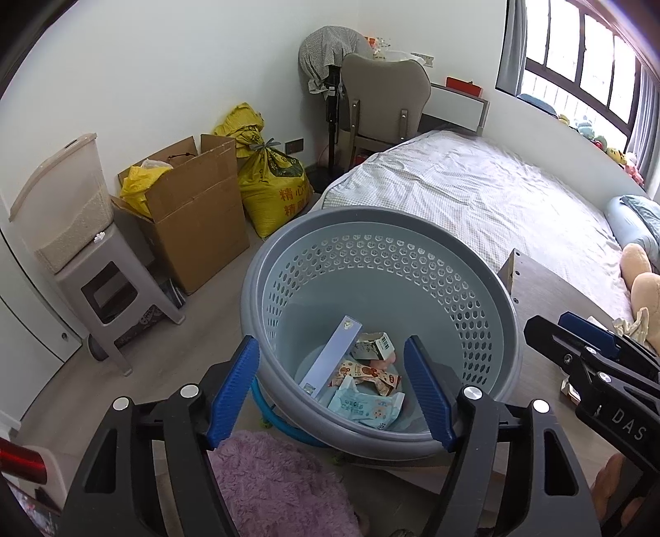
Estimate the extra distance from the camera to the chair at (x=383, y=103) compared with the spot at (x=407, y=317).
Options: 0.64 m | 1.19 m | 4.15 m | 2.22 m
0.64 m

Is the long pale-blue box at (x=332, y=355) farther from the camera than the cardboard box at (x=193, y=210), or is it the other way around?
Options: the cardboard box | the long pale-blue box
the cardboard box

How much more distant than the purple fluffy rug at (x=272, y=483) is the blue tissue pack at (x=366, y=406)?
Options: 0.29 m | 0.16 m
0.16 m

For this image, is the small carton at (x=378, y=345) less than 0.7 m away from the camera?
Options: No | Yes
Yes

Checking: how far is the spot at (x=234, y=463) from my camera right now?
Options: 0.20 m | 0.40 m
0.20 m

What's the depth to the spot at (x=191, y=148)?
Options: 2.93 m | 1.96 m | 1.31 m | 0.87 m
0.87 m

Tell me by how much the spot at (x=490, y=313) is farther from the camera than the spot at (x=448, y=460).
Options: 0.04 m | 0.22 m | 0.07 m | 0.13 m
0.07 m

